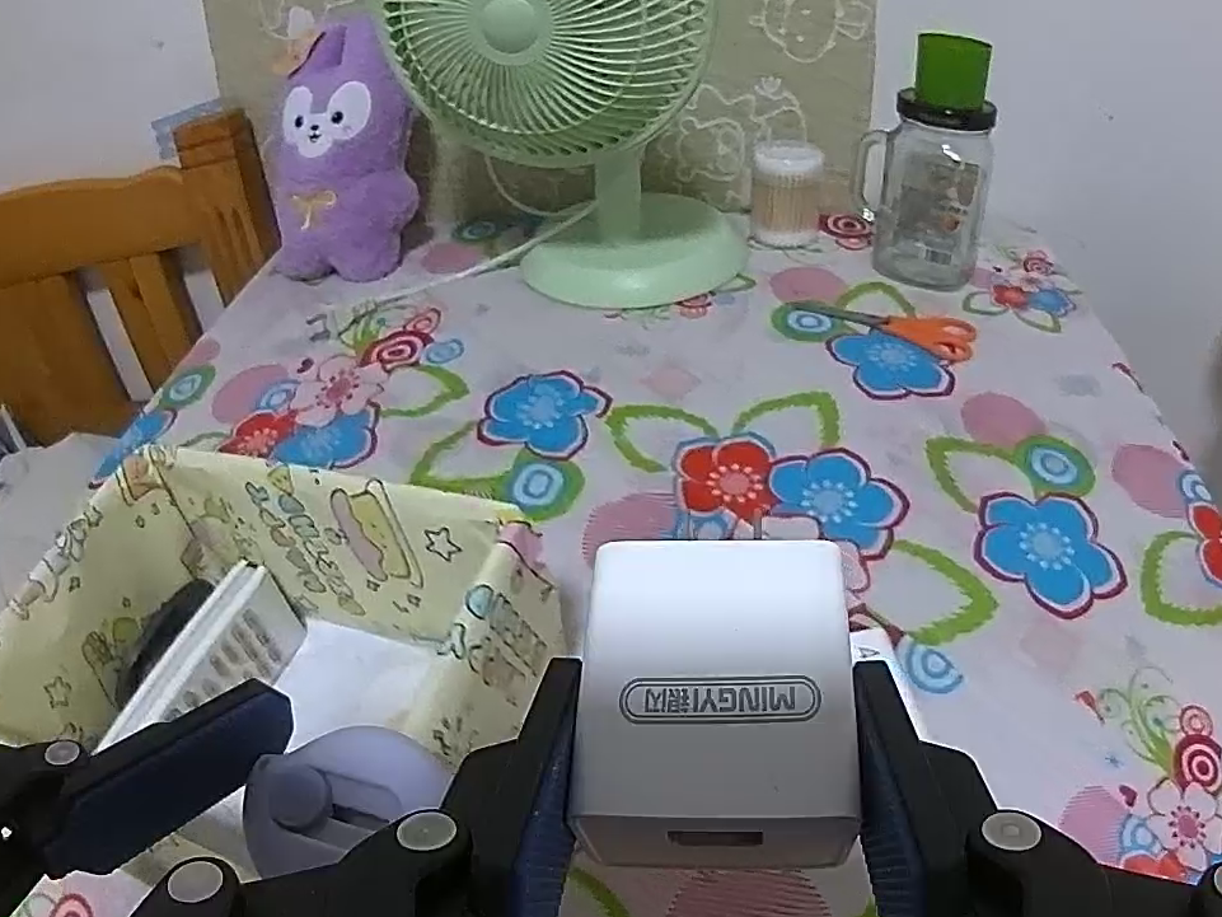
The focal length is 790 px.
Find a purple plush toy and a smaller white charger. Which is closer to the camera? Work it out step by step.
Purple plush toy: at (345, 196), depth ≈ 53.4 cm
Smaller white charger: at (712, 706), depth ≈ 10.2 cm
Depths: 10.2 < 53.4
Closer: smaller white charger
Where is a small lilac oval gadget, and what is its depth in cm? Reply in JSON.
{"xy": [310, 804], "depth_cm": 11.4}
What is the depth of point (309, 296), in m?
0.563
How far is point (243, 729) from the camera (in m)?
0.119
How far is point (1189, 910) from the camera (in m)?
0.065
